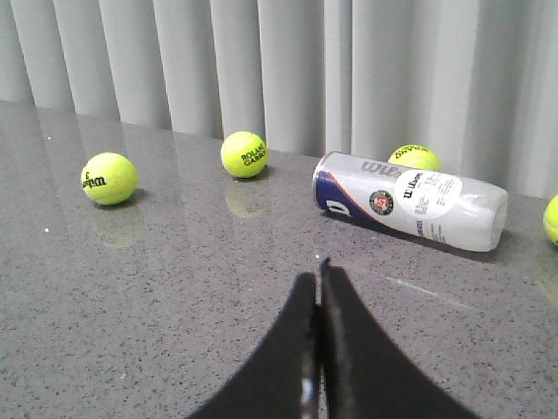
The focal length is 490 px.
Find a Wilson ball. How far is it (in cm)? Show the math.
Position in the image: (109, 175)
Edge pixels: (101, 153), (117, 203)
Span in the image = √((117 - 101)² + (203 - 153)²) = 52 px
Actual span ≈ 6.7 cm
Depth = focal length × actual span / span in the image = 490 × 6.7 / 52 = 63.1 cm
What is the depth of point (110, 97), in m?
1.041
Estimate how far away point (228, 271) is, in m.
0.495
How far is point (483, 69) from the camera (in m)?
0.624
